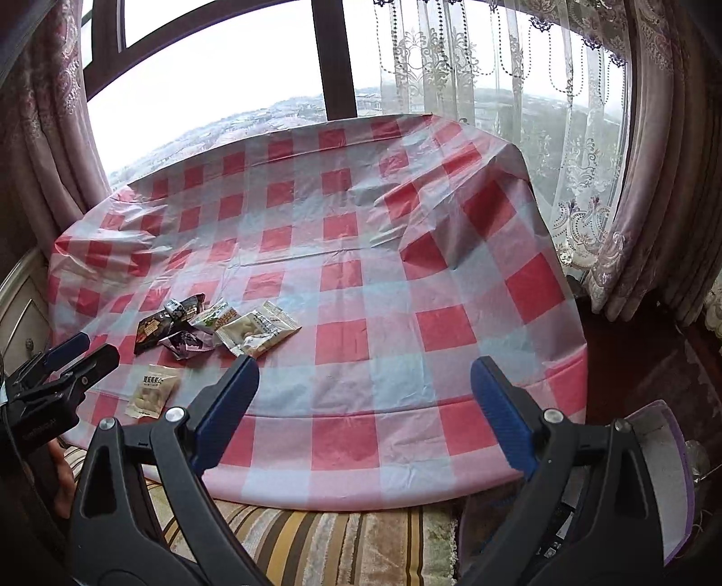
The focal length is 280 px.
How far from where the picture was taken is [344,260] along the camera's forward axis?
39.7 cm

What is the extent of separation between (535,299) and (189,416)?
0.294 meters

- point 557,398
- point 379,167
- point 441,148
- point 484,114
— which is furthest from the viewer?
point 484,114

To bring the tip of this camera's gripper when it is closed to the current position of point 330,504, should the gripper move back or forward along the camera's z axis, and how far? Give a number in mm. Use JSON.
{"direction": "forward", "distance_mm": 31}

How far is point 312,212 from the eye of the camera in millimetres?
474

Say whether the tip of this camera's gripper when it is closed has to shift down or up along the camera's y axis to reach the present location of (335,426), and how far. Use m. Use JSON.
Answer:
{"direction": "down", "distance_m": 0.091}

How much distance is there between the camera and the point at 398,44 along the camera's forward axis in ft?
1.584

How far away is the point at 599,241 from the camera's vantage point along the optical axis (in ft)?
2.765

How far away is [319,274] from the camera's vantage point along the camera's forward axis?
0.381m

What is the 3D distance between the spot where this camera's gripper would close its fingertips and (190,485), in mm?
98

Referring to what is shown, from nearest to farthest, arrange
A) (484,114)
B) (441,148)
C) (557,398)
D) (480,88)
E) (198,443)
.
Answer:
(198,443), (557,398), (441,148), (480,88), (484,114)

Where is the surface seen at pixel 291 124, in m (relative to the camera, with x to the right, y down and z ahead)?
(-0.210, -0.443, 0.679)

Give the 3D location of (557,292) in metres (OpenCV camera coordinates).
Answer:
(0.193, 0.012, 0.231)

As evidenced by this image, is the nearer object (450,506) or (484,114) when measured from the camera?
(450,506)

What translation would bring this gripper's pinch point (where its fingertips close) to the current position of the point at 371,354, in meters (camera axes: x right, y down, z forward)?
(0.005, 0.038, 0.144)

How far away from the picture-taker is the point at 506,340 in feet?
0.848

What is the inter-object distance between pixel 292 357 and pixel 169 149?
2.851ft

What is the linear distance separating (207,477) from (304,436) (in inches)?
4.20

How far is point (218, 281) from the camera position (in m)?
0.398

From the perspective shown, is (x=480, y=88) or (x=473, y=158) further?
(x=480, y=88)

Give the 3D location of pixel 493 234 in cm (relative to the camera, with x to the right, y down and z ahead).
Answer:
(15.0, -5.4, 29.9)

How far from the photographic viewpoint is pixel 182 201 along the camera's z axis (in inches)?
20.72

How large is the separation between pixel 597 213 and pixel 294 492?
1.249m

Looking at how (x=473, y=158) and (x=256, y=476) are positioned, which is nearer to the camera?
(x=256, y=476)

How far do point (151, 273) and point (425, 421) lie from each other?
55.8cm

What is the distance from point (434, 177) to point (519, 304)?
0.214m

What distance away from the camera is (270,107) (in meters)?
0.649
